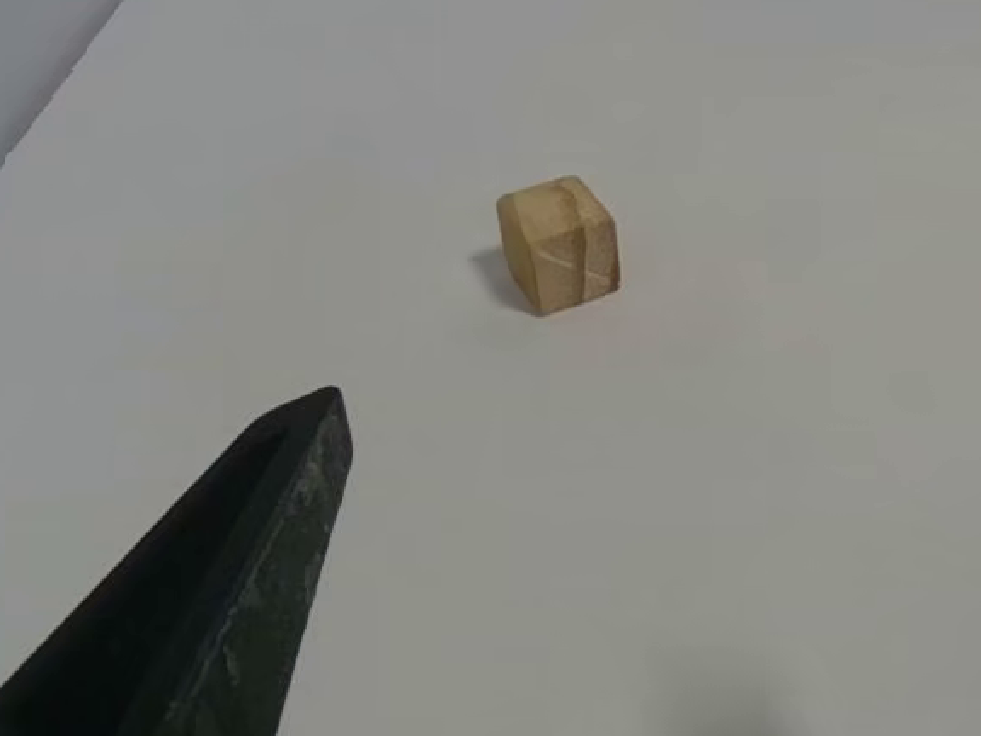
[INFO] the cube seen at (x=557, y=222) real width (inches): 1.2
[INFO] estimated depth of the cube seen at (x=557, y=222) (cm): 29.4
